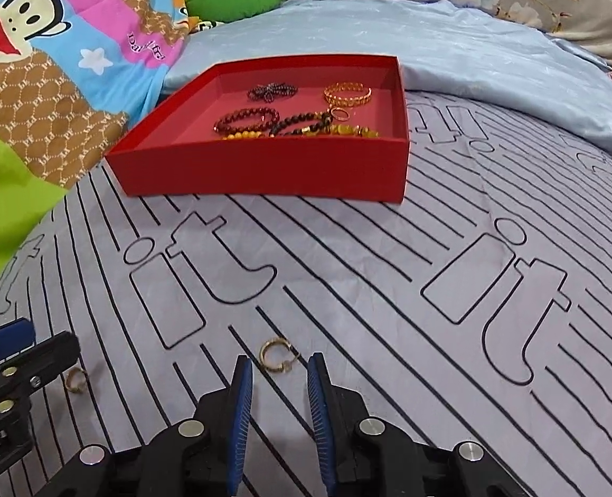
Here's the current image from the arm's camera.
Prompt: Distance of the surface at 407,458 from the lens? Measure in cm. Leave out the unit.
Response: 6.1

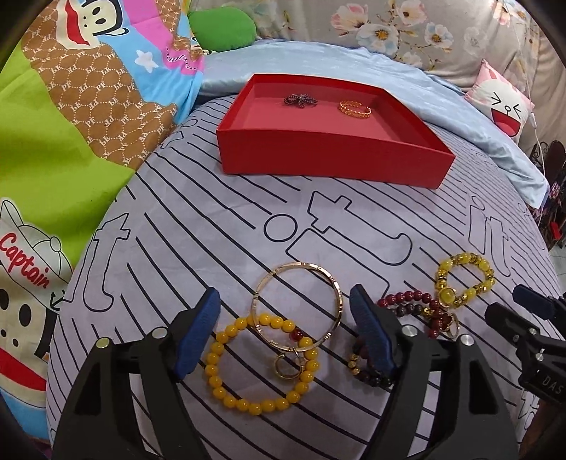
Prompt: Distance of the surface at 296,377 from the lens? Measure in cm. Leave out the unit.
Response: 10.3

